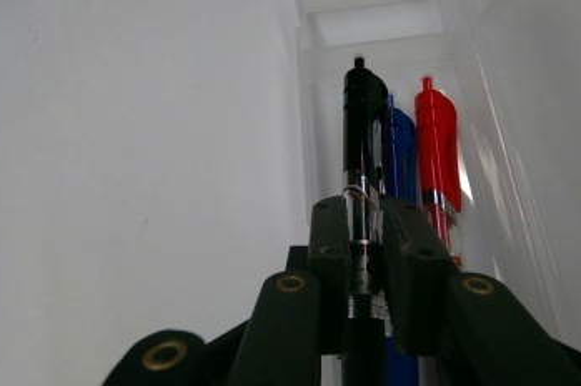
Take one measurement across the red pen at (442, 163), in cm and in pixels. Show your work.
Physical size ≈ 1.4 cm
Opposite edges: (420, 165), (457, 162)
Size in the image = sqrt((457 - 420)^2 + (165 - 162)^2) = 37 px
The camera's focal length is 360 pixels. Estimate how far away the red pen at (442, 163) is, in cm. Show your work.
Distance = focal length * physical size / size in the image = 360 * 1.4 / 37 = 13.6 cm
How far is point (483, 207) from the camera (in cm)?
14.0
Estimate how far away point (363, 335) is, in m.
0.09
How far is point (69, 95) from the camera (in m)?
0.18
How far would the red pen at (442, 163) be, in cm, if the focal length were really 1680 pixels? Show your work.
Distance = focal length * physical size / size in the image = 1680 * 1.4 / 37 = 63.6 cm
